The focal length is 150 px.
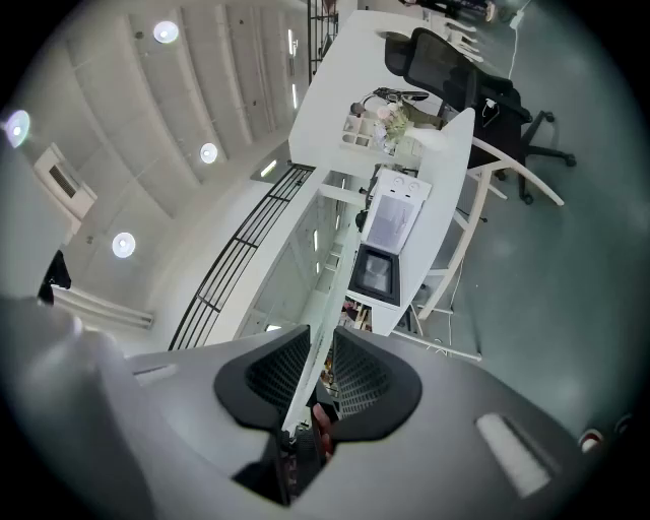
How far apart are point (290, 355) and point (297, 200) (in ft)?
11.09

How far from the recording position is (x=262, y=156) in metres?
3.70

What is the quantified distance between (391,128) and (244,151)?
15.815 feet

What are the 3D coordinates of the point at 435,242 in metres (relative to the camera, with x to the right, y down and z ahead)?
(0.410, -0.053, 0.510)

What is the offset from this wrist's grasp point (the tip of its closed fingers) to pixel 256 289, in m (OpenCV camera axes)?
(-1.189, 0.526, 2.365)

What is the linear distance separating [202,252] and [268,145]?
11.320ft

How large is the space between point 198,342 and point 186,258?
173.4cm

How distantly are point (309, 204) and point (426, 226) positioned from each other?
2866 mm

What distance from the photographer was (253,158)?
3.64m

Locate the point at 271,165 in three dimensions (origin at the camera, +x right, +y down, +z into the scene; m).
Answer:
(-1.604, -2.677, 4.000)

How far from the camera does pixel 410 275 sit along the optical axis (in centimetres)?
63.6

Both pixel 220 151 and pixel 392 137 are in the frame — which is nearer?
pixel 392 137

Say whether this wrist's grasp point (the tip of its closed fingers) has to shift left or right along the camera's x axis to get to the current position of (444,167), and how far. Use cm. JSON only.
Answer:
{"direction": "right", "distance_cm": 52.7}

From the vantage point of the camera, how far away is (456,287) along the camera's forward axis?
3.659ft

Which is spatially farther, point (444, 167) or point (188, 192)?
point (188, 192)

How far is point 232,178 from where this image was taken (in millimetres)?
3386

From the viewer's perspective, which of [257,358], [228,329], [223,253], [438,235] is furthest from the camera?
[223,253]

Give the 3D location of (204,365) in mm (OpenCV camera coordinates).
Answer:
(-56, 50, 51)

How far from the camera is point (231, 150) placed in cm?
334.2

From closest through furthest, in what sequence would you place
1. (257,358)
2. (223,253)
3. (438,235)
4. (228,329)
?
1. (257,358)
2. (438,235)
3. (228,329)
4. (223,253)

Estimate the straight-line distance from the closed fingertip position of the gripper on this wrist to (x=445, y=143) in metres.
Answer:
0.88

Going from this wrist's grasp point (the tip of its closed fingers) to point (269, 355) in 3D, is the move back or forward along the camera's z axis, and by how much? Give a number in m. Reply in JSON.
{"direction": "back", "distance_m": 0.039}

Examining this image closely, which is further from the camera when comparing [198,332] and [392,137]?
[198,332]

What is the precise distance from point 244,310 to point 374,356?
2810 millimetres

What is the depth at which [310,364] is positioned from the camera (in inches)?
3.90

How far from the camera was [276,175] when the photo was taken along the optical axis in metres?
3.91

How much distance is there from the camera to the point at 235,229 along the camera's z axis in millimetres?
2990
